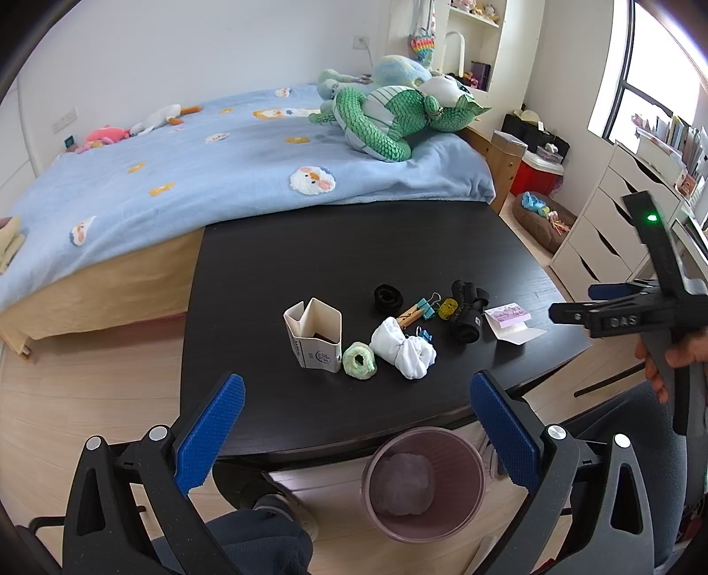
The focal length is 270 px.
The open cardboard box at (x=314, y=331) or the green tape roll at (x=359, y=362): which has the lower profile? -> green tape roll
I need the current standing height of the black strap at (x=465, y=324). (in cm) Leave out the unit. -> 3.7
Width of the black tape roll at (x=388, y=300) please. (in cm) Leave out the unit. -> 3.7
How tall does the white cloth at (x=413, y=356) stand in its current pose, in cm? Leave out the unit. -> 3.8
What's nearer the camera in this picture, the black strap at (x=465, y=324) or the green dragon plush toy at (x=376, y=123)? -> black strap
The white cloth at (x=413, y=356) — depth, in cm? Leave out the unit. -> 26.6
